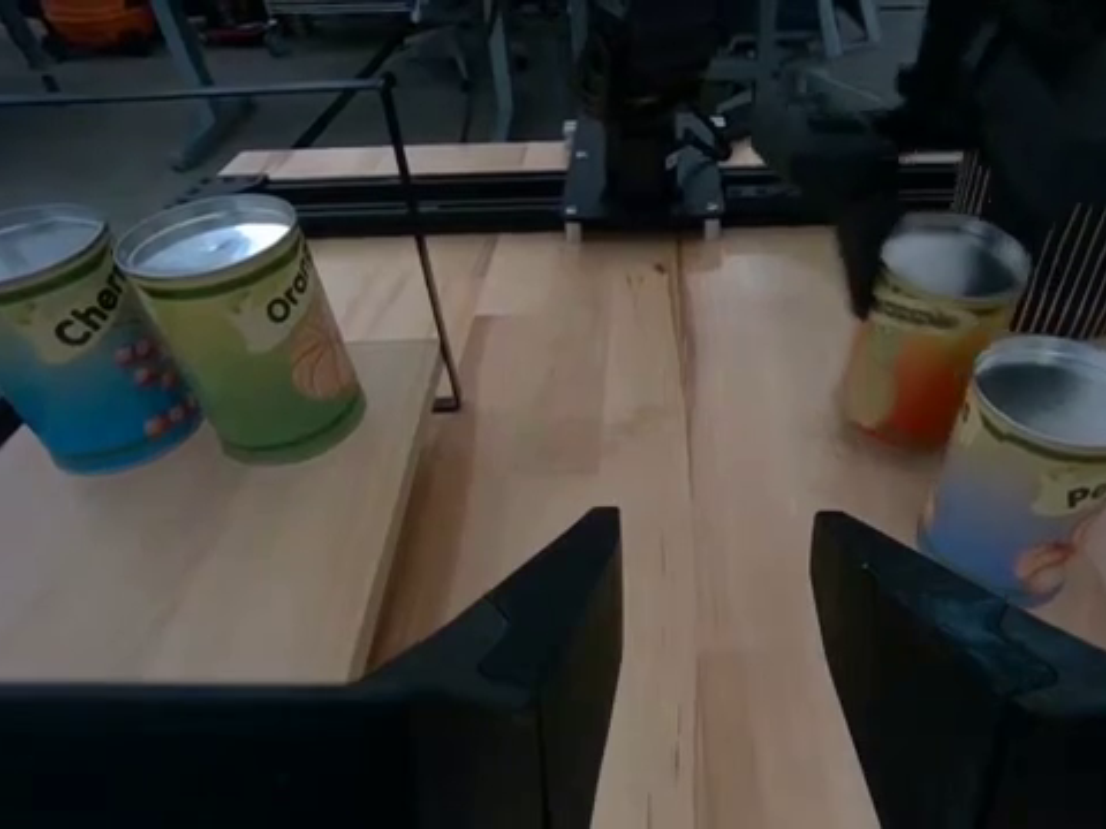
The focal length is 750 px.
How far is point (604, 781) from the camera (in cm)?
26.8
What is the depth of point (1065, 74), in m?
0.26
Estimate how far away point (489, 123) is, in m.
3.04
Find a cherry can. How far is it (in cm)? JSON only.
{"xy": [38, 335], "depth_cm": 28.3}
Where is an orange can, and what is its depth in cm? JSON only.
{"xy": [245, 323], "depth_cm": 28.6}
